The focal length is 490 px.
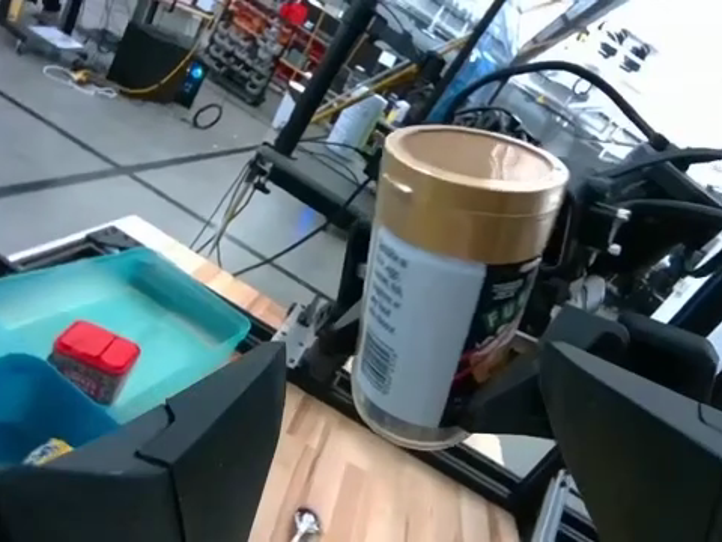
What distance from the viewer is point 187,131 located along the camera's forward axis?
4060 mm

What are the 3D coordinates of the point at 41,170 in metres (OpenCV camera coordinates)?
(-1.575, -0.493, 2.430)

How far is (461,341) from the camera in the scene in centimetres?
16.0

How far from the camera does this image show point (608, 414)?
0.080m

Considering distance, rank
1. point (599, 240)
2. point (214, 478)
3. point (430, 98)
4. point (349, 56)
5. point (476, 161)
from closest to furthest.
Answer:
point (214, 478)
point (476, 161)
point (599, 240)
point (430, 98)
point (349, 56)

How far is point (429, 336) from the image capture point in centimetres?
16.0

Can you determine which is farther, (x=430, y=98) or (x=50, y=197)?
(x=50, y=197)

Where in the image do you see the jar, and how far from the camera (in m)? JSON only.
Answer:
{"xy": [453, 286], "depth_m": 0.151}

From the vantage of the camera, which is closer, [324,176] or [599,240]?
[599,240]

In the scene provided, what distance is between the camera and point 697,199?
0.820 ft

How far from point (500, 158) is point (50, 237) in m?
2.315

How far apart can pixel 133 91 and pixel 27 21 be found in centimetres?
88.3

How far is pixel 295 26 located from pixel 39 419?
5246 mm

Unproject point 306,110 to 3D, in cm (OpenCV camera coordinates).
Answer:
(-12.7, -37.4, 114.5)

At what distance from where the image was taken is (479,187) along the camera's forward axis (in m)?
0.135

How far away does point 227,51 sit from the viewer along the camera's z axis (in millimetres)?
4985

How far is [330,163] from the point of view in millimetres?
1295

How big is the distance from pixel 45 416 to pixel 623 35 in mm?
4397
